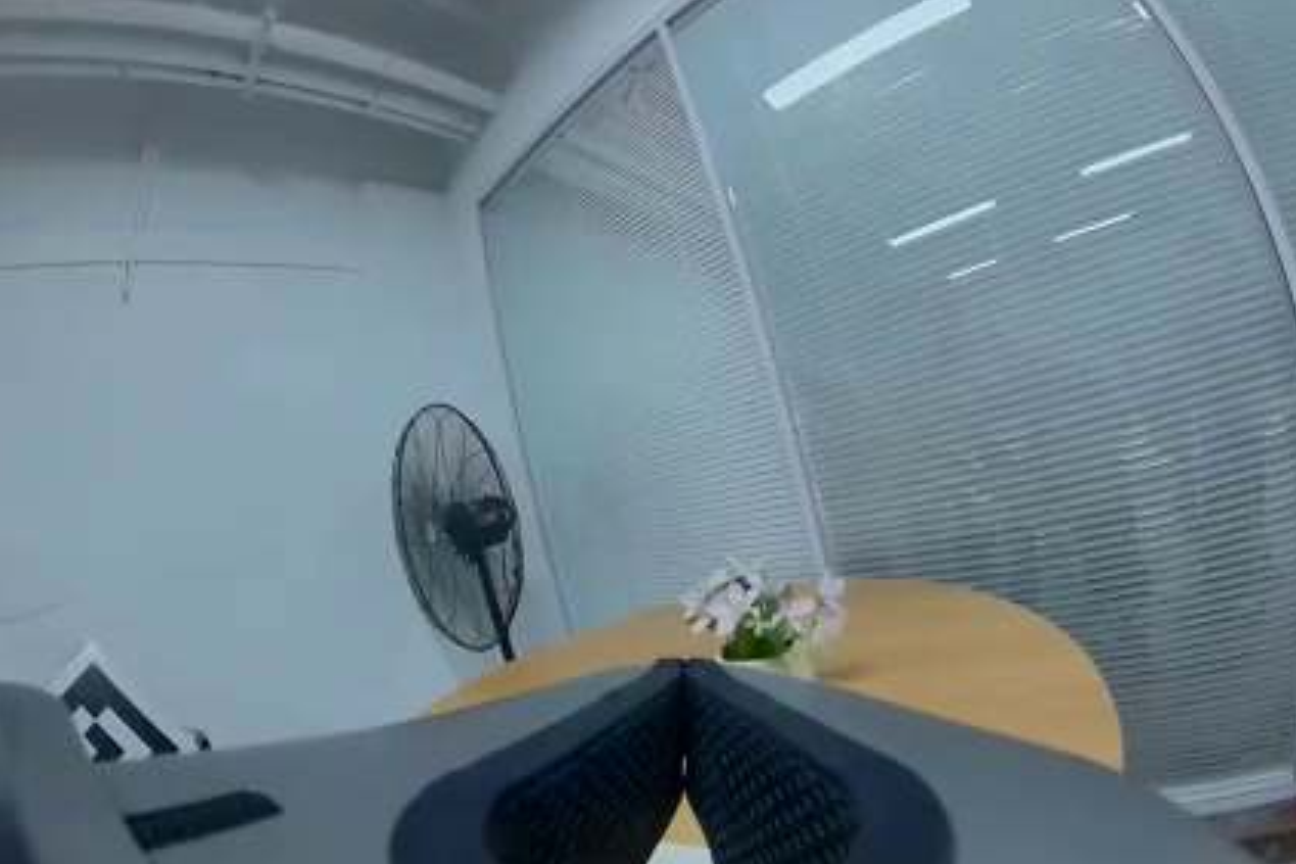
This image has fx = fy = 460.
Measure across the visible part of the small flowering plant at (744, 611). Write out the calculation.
Real size ≈ 19.5 cm
Edge pixels: (684, 611), (844, 611)
Size in pixels = 844 − 684 = 160 px
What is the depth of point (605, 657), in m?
0.810
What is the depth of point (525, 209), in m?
1.598
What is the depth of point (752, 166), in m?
1.052
